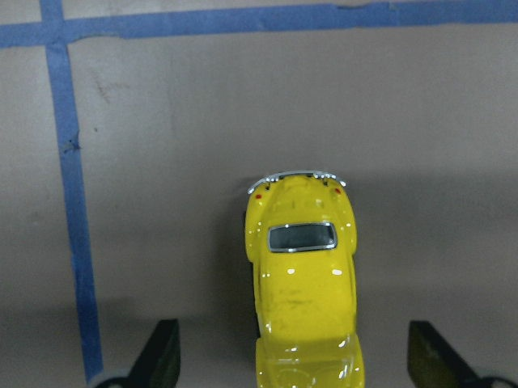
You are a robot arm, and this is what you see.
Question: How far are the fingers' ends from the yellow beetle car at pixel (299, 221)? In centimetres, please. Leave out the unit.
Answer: 5.0

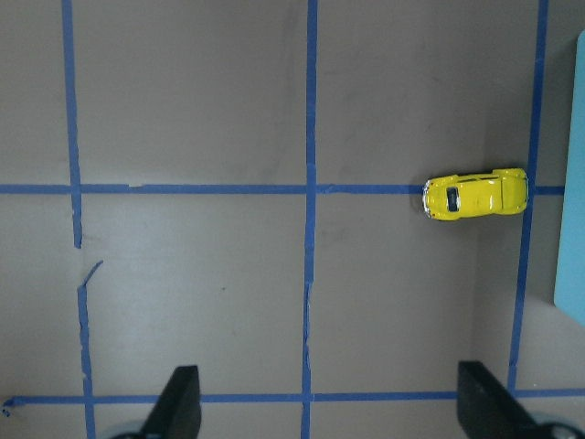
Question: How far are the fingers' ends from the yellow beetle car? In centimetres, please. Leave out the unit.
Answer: 31.5

